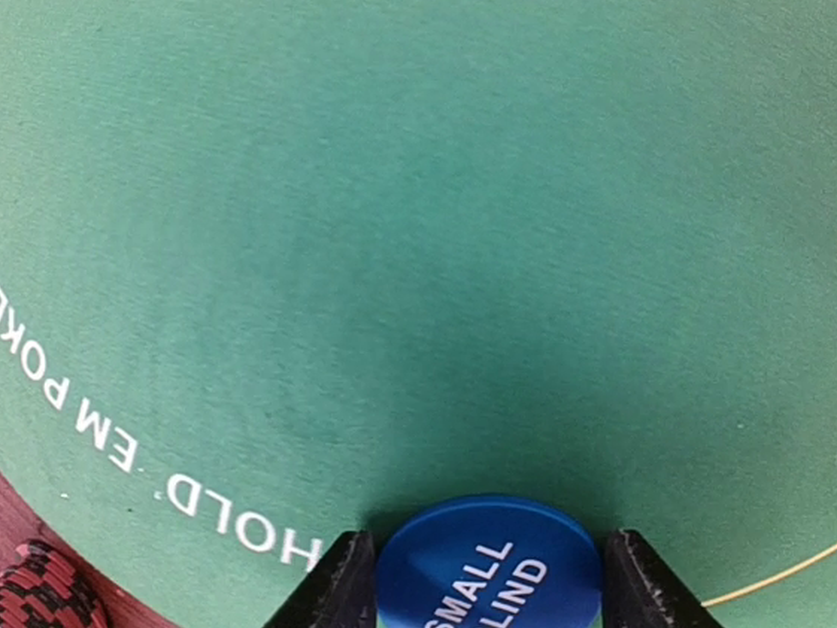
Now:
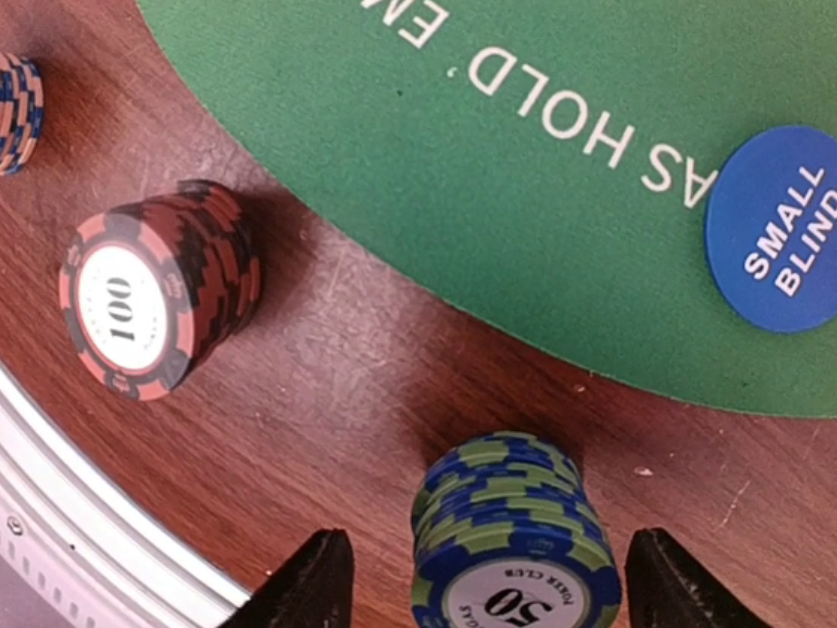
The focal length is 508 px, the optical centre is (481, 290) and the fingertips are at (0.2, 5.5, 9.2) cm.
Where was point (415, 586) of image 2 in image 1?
out of view
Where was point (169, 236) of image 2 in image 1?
out of view
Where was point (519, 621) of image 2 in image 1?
out of view
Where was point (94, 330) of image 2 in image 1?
out of view
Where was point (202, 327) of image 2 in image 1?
out of view
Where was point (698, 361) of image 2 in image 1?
out of view
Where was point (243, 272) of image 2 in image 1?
[88, 623]
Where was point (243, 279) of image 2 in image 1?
out of view
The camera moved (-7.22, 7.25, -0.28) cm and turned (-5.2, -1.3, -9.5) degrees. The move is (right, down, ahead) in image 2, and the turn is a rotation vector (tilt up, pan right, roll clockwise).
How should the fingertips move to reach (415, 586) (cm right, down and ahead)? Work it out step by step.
Match in image 1: out of view, so can't triangulate
Depth by eye: about 8.0 cm
Right of the camera: about -1.2 cm
Down from the camera: about 5.3 cm
Offset = (right, down, depth) - fingertips = (-1.2, 5.3, 8.0) - (0.2, 5.5, 9.2) = (-1.4, -0.2, -1.2) cm
Is that point where the fingertips would close? yes
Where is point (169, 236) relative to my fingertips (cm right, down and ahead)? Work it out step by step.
Match in image 1: out of view, so can't triangulate
Depth by eye: about 8.3 cm
Right of the camera: about -5.9 cm
Down from the camera: about -1.0 cm
Offset = (right, down, depth) - fingertips = (-5.9, -1.0, 8.3) - (0.2, 5.5, 9.2) = (-6.1, -6.5, -0.9) cm
Is that point where the fingertips would close? no
